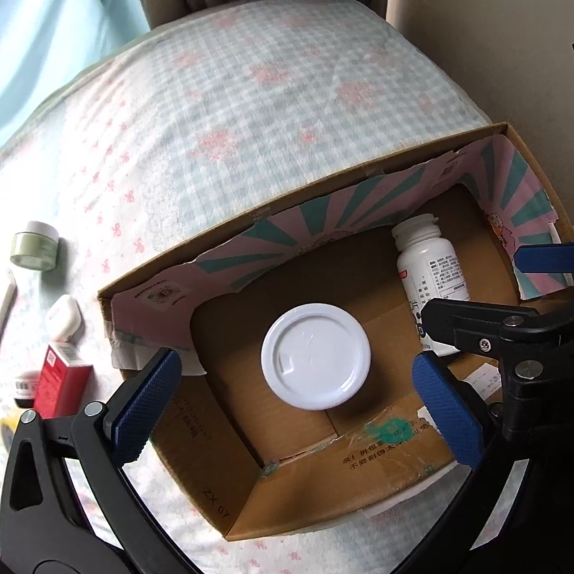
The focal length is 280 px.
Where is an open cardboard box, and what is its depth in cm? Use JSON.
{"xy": [342, 496], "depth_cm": 11.7}
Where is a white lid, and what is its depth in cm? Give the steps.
Location: (315, 356)
Edge pixels: (269, 386), (362, 327)
Apparent size = √((362 - 269)² + (386 - 327)²) = 110 px
Actual size ≈ 6.9 cm
Distance from the camera = focal length · actual size / apparent size = 280 · 6.9 / 110 = 17.6 cm
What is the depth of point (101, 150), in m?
0.267
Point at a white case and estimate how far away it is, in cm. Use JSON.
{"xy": [65, 316], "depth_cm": 21.5}
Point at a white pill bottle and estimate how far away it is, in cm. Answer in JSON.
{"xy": [431, 276], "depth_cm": 17.9}
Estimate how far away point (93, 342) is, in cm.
22.5
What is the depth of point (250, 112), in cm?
26.4
